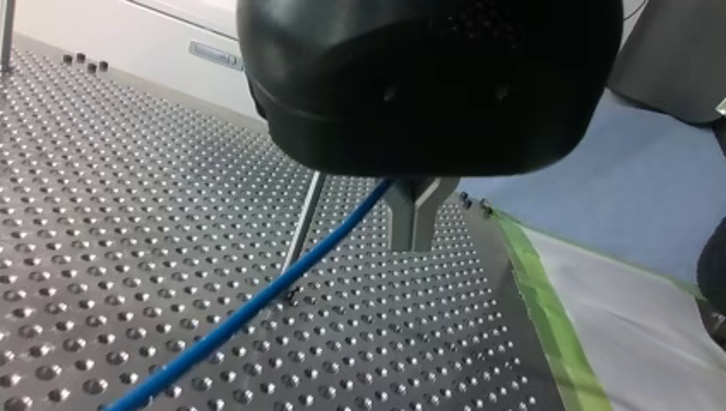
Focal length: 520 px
The thin post at (302, 223) is at a depth of 31.8 cm.
The surface at (199, 233) appears at a camera distance of 37.0 cm.
The estimated depth of the surface at (661, 192) from the camera is 95.4 cm.
